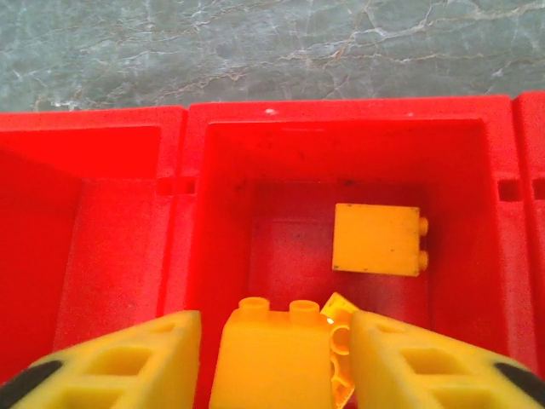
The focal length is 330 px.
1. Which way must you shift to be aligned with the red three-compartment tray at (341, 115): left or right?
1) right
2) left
1
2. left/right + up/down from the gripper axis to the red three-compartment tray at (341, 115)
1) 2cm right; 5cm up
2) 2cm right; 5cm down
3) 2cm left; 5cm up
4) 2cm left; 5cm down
1
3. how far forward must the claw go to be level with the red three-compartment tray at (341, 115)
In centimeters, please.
6cm.
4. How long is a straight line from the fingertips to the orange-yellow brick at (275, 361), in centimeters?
1cm.
